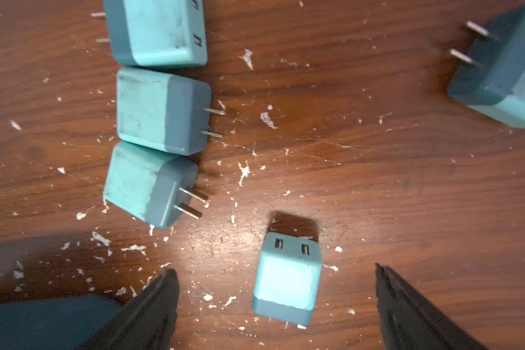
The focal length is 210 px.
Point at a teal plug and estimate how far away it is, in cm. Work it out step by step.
Pixel: (290, 256)
Endpoints: (257, 273), (318, 284)
Apparent span = √((318 − 257)² + (284 − 273)²) = 62 px
Actual span ≈ 3.9 cm
Depth = focal length × actual span / apparent span = 210 × 3.9 / 62 = 13.2 cm
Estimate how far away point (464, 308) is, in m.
0.16
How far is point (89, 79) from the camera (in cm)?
15.2
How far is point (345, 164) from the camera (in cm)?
14.5
